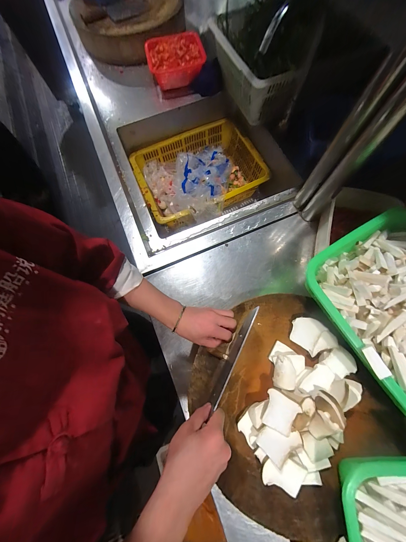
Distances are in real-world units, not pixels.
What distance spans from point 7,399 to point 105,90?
4.335 feet

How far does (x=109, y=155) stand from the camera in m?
0.745

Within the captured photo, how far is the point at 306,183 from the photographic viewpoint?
21.33 inches

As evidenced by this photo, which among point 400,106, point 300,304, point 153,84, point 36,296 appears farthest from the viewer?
point 153,84

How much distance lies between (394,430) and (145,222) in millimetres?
779

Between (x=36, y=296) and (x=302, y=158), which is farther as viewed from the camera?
(x=302, y=158)

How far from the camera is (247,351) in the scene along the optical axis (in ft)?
1.473

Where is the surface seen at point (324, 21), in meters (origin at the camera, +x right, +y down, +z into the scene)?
(0.294, -0.600, 0.488)

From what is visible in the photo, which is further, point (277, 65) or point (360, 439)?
point (277, 65)

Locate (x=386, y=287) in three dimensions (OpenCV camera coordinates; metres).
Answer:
(0.321, 0.028, 0.355)

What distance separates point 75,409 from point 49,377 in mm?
43

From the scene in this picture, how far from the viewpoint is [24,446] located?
0.169 metres

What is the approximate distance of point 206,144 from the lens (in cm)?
94.4

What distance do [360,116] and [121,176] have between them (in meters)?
0.681

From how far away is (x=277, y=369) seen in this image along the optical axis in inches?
16.33

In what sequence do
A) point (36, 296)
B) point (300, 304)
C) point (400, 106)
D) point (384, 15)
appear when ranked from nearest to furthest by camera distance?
point (36, 296) → point (400, 106) → point (300, 304) → point (384, 15)

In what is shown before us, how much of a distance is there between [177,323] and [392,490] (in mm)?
407

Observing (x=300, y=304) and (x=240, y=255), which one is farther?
(x=240, y=255)

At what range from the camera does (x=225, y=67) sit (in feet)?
2.168

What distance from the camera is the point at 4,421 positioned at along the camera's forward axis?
0.530 ft

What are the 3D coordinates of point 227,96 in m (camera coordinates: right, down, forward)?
(0.094, -0.658, 0.766)

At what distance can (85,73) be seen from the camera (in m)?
1.031

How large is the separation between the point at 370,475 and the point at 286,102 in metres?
0.895
